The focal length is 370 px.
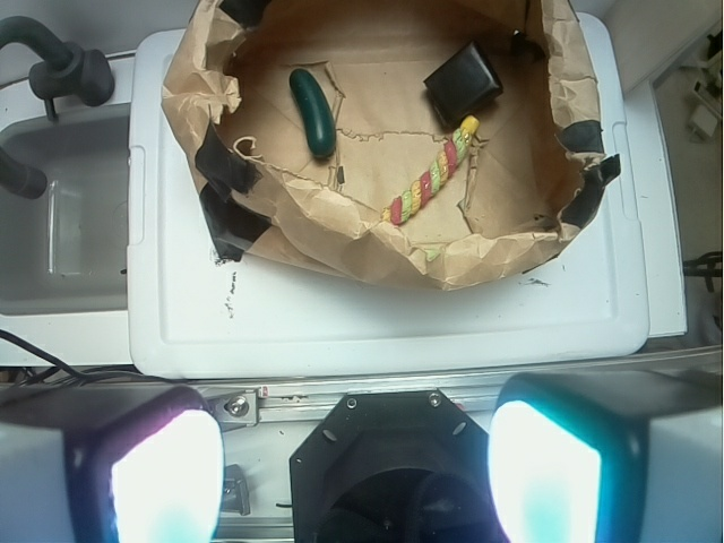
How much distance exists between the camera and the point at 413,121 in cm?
30.5

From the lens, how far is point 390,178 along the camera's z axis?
0.302 meters

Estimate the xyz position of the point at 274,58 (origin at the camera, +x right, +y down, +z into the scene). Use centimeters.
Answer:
(-5.9, -18.4, 30.7)

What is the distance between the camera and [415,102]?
0.306 meters

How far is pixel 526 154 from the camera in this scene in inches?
11.76

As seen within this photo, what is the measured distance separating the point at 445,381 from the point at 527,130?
0.710 feet

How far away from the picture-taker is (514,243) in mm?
201

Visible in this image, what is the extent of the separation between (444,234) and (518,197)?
0.069 metres

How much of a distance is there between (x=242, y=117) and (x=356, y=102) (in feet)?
0.314

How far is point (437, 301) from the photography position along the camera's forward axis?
0.306 meters

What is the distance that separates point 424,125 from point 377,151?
45 mm

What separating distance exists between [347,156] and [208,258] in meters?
0.143

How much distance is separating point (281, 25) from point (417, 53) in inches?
4.55

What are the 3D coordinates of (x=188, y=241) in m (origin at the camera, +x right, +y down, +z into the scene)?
(-0.131, -0.030, 0.312)

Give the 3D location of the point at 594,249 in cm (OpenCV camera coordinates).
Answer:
(21.6, -2.4, 31.1)

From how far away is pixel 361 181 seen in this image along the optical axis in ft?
0.990

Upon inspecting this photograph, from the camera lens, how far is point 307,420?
12.09 inches

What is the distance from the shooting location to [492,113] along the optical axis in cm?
29.8
